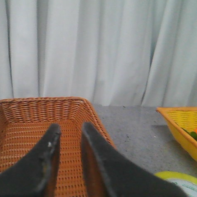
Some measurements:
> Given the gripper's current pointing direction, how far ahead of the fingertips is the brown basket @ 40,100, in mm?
around 399 mm
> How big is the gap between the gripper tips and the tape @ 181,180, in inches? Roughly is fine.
around 11 in
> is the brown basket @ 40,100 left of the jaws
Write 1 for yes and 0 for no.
1
